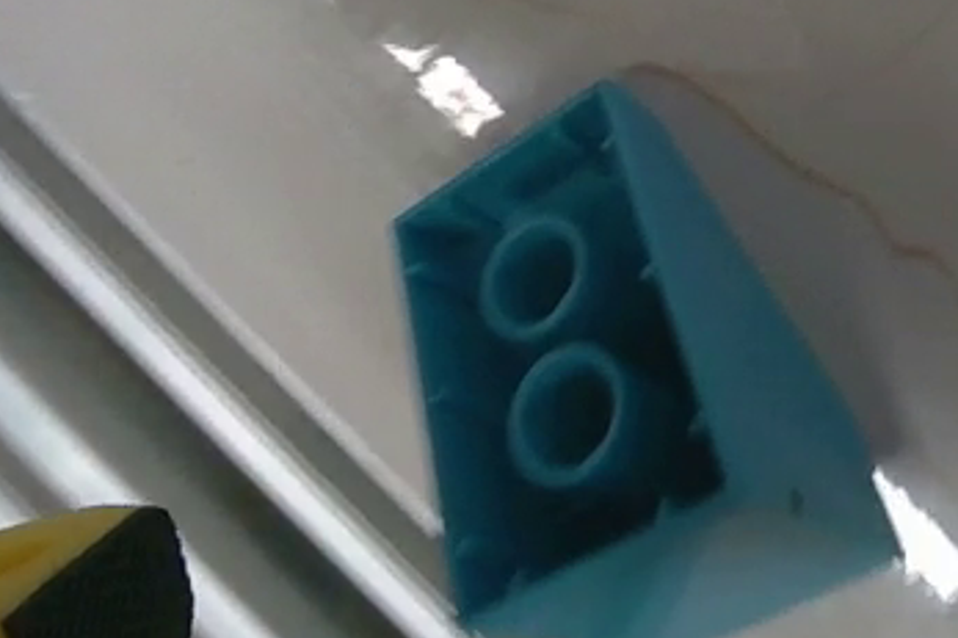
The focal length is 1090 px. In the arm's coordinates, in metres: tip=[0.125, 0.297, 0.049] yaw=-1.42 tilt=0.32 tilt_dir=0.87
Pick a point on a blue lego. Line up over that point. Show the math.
Blue lego: pixel (652, 459)
Going straight down, the gripper lands at: (642, 564)
Error right in the picture ≈ -0.001 m
Error up in the picture ≈ 0.006 m
Picture right, in the arm's axes = (cos(yaw), sin(yaw)) = (cos(-1.42), sin(-1.42)) = (0.150, -0.989)
Picture up, in the arm's axes = (-sin(yaw), cos(yaw)) = (0.989, 0.150)
Move = error right × picture right + error up × picture up = -0.001 × (0.150, -0.989) + 0.006 × (0.989, 0.150) = (0.006, 0.002) m
New position = tip + move = (0.125, 0.297) + (0.006, 0.002) = (0.131, 0.299) m
Length of the move = √(0.006² + 0.002²) = 0.006 m
Lined up before moving (within 0.02 m)? 0.006 < 0.02, so yes
